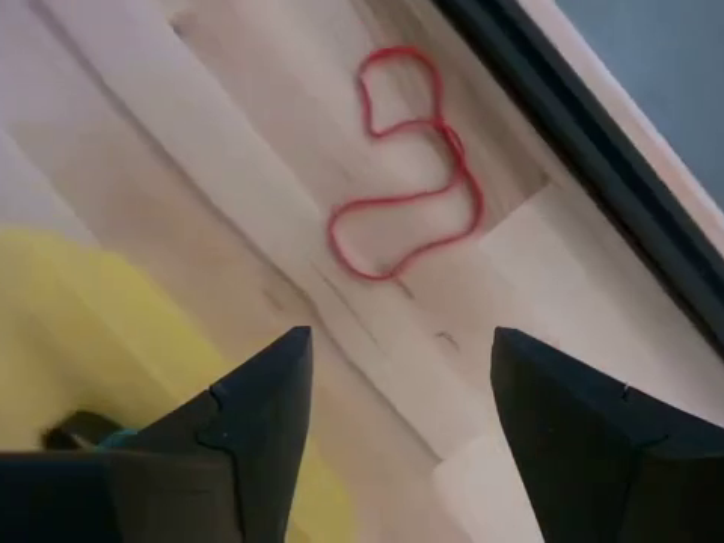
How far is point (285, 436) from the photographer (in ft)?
0.271

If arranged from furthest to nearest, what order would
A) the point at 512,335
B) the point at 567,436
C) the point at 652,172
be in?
the point at 652,172, the point at 512,335, the point at 567,436

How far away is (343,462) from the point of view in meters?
0.224

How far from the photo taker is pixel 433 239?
0.221 meters

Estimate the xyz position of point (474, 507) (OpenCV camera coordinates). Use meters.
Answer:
(0.052, 0.109, 0.224)

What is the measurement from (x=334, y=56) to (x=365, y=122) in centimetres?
3.3

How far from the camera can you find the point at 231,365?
0.734ft

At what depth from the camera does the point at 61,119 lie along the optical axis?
0.728 feet

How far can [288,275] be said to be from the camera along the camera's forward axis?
222 millimetres

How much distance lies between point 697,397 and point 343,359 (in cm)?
16.3

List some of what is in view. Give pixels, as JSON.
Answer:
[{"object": "red band", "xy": [453, 147]}]

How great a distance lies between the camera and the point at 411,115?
21.9 cm

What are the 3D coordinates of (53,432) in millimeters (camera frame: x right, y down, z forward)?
(-137, 71, 216)

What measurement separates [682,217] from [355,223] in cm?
13.9

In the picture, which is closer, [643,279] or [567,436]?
[567,436]

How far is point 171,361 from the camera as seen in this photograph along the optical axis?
0.224 metres

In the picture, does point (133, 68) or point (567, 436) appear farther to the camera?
point (133, 68)

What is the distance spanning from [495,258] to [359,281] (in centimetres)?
6.2
